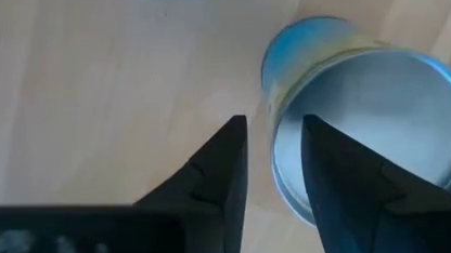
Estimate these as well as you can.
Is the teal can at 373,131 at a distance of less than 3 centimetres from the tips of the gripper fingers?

no

